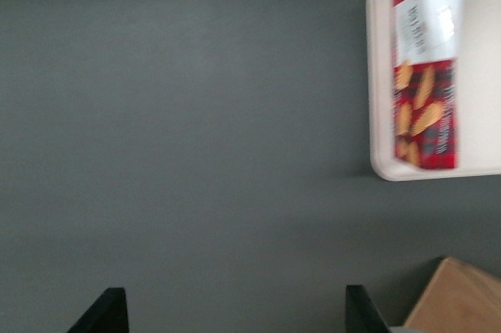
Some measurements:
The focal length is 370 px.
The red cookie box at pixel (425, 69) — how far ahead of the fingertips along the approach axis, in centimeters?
Roughly 26.8 centimeters.
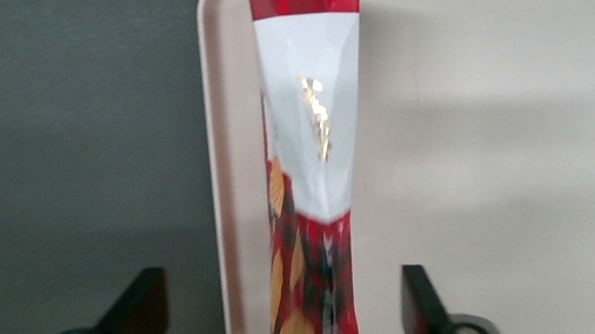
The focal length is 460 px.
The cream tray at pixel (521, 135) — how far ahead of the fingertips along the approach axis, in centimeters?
Roughly 11.5 centimeters.
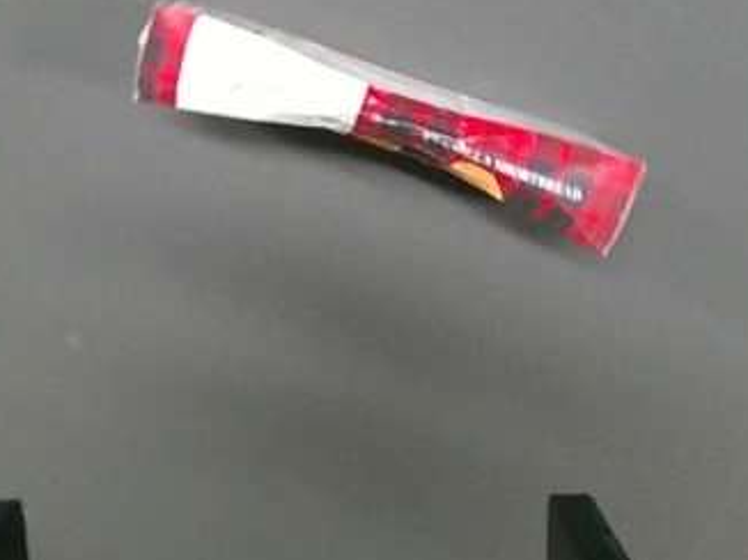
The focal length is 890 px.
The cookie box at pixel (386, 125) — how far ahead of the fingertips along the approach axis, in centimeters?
Roughly 20.3 centimeters.
